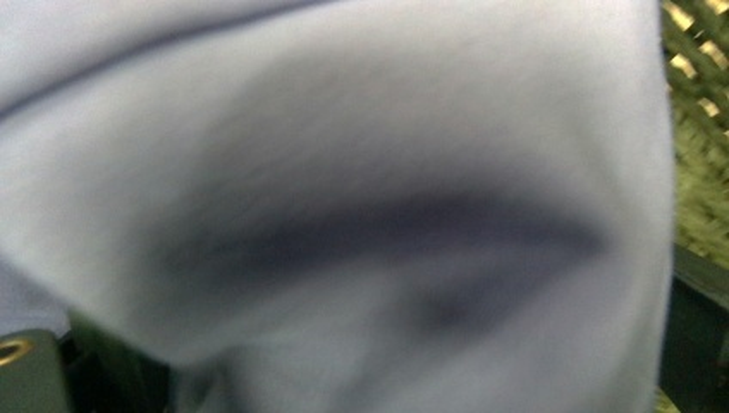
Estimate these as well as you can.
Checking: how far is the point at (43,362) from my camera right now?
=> About 5.5 cm
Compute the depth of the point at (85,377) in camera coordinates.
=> About 5.9 cm
